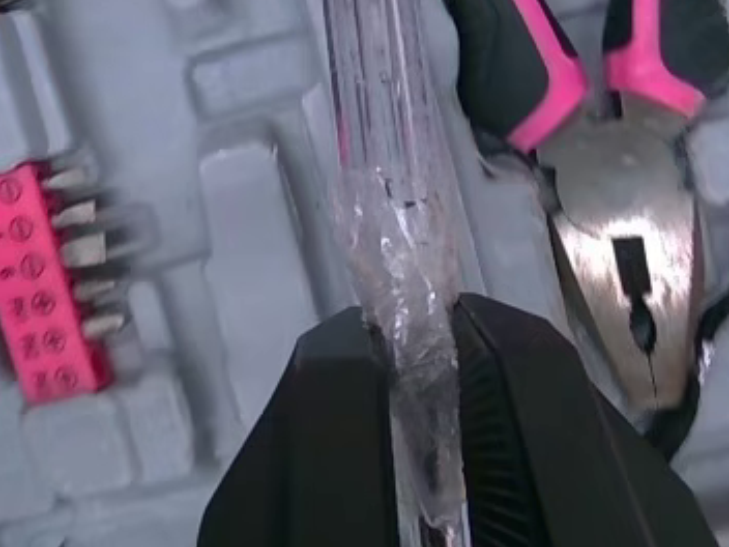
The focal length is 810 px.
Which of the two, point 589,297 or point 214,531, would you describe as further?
point 589,297

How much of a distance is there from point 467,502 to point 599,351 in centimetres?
8.3

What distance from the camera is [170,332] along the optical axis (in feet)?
0.543

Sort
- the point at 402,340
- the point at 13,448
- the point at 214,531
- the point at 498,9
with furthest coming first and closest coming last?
the point at 13,448 → the point at 498,9 → the point at 402,340 → the point at 214,531

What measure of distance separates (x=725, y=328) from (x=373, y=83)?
0.324 feet

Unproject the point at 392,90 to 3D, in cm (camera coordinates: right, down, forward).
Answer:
(0.3, -2.2, 9.9)

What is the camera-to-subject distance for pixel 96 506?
0.568ft

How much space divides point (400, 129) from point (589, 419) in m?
0.043

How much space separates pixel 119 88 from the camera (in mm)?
160

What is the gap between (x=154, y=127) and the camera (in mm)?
160

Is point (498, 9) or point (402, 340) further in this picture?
point (498, 9)

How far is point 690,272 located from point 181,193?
0.325 ft

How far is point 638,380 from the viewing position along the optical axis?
0.158 metres

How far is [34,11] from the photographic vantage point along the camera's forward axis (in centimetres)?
15.9

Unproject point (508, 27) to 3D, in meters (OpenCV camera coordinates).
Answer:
(0.026, -0.044, 0.148)

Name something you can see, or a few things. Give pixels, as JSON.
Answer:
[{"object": "clear-handled screwdriver", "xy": [384, 104]}]

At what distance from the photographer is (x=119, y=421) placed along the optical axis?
16.2 centimetres

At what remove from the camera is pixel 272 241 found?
15.8 centimetres
